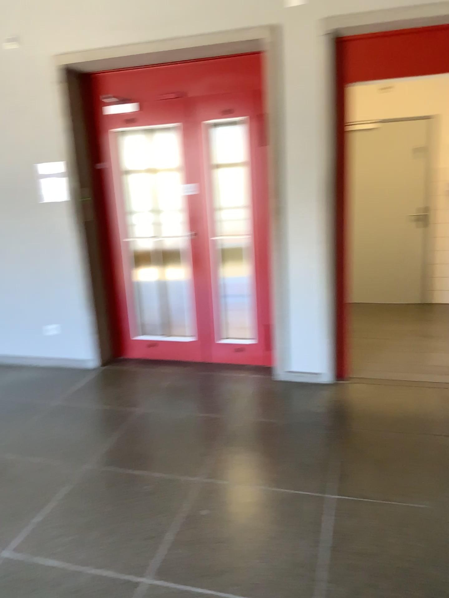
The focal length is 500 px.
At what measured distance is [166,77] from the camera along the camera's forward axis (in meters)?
3.79

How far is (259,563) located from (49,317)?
2.99 m

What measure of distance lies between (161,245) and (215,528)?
244cm

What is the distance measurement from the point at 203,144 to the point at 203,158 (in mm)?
104

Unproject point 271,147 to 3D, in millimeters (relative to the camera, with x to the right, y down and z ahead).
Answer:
(340, -1033, 3539)

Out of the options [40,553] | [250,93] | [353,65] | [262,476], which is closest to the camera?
[40,553]

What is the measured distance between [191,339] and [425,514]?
241 cm

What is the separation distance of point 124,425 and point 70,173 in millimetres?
2008

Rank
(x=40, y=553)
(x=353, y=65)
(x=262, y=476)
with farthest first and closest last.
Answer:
1. (x=353, y=65)
2. (x=262, y=476)
3. (x=40, y=553)

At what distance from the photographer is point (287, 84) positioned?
3.32 m

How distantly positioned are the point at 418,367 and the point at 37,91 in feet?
12.0

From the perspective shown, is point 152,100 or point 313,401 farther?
point 152,100

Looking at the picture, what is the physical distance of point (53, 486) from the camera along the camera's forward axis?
2604 millimetres

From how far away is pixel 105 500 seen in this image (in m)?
2.45

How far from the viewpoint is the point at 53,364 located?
14.5ft

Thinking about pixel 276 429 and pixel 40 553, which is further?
pixel 276 429

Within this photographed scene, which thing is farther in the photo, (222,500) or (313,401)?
(313,401)

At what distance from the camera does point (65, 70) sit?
12.2 ft

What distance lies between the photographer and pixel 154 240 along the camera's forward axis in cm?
414

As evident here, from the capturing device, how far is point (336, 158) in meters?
3.32

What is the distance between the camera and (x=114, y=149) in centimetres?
403

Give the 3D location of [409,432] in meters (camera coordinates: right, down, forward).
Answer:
(1.10, 0.83, 2.94)

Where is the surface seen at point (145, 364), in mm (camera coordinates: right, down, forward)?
(-683, 627, 4336)
